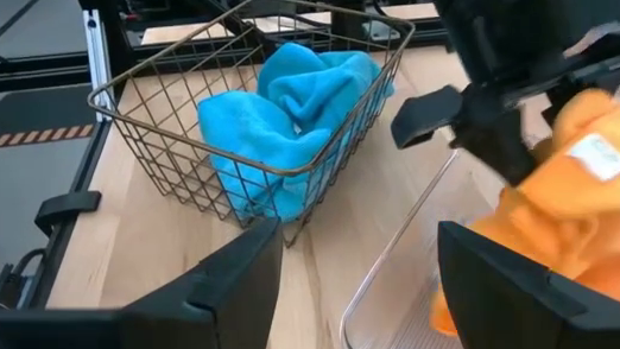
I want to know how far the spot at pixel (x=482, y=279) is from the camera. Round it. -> 8 centimeters.
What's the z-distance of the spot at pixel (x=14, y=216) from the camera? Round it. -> 155 centimeters.
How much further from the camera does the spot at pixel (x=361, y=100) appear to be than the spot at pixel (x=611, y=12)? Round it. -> 14 centimeters.
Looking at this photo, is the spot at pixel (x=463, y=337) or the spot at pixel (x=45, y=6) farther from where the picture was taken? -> The spot at pixel (x=45, y=6).
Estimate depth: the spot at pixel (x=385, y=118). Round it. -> 50 centimeters.
